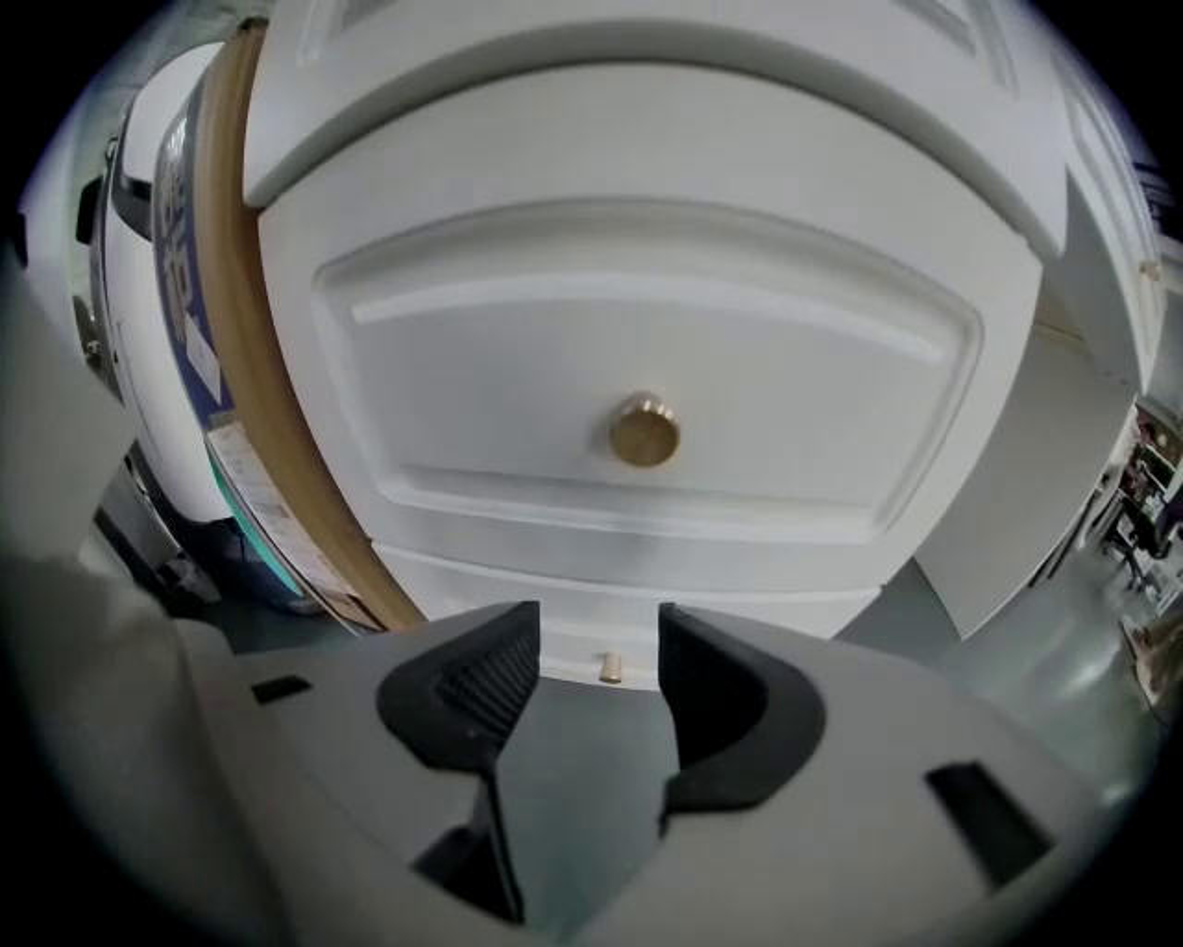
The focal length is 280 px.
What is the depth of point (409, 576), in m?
0.189
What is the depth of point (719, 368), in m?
0.081
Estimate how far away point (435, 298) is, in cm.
7.8
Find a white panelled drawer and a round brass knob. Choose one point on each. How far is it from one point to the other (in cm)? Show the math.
White panelled drawer: at (777, 372), depth ≈ 7.8 cm
Round brass knob: at (646, 435), depth ≈ 7.2 cm
Gap across the image ≈ 5.0 cm
Depth gap = 7.8 - 7.2 = 0.6 cm
Distance = sqrt(gap across the image^2 + depth gap^2) = sqrt(5.0^2 + 0.6^2) = 5.0 cm
